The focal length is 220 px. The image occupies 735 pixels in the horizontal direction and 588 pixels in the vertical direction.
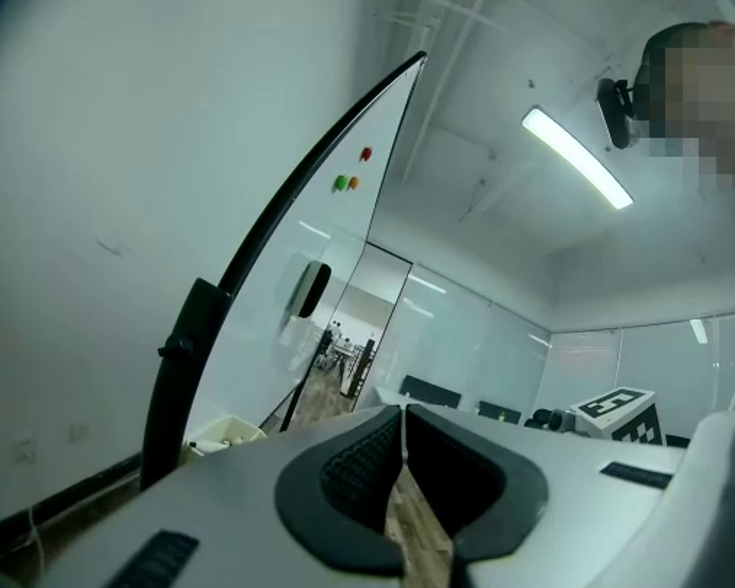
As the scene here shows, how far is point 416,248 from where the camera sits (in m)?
2.629

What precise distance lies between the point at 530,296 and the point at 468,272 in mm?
1021

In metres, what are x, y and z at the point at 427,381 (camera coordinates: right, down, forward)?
(0.662, 0.984, 2.286)

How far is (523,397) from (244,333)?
3.170 m

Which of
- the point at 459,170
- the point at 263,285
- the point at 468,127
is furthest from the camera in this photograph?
the point at 459,170

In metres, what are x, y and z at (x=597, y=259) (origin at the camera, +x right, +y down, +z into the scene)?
(3.120, -0.520, 2.040)

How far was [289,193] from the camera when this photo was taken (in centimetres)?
21.6

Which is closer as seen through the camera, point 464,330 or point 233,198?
point 233,198

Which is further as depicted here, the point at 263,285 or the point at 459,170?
the point at 459,170

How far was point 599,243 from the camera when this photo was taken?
190.3 centimetres

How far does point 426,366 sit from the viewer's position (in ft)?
7.643

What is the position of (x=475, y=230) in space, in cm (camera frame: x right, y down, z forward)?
(145.9, -89.2, 271.3)

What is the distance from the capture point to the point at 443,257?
2.611m

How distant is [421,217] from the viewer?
8.942 ft

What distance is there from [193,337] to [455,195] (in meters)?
3.079

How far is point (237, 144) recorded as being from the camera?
813mm

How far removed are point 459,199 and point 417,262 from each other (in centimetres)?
115.3

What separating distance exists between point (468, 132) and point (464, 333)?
2209 mm

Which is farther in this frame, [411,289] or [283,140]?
[411,289]

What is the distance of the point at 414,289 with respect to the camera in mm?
2544

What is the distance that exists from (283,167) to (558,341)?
3.567m

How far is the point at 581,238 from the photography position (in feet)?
6.691

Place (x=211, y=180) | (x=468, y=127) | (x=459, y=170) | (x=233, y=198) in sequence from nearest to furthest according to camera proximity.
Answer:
1. (x=211, y=180)
2. (x=233, y=198)
3. (x=468, y=127)
4. (x=459, y=170)
